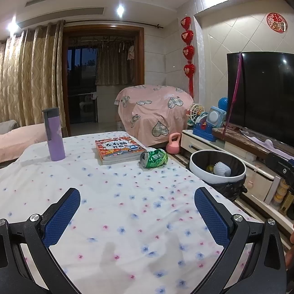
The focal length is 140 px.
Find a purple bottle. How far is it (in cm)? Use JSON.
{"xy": [54, 134], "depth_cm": 42.2}
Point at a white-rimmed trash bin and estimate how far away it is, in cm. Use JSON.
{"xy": [217, 168], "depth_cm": 42.9}
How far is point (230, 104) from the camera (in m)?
1.014
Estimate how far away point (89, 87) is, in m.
3.223
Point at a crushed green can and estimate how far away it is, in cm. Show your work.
Location: (154, 159)
Opposite edges: (139, 161), (167, 155)
Size in pixels = sqrt((167 - 139)^2 + (161 - 155)^2) = 29 px
True size ≈ 9.2 cm
Distance from the camera = focal length * true size / size in pixels = 140 * 9.2 / 29 = 44.4 cm
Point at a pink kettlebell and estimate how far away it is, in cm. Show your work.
Location: (173, 146)
Opposite edges: (172, 154), (173, 132)
Size in pixels = sqrt((173 - 172)^2 + (154 - 132)^2) = 22 px
True size ≈ 25.9 cm
Distance from the camera = focal length * true size / size in pixels = 140 * 25.9 / 22 = 164.8 cm
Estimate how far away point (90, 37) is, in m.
2.152
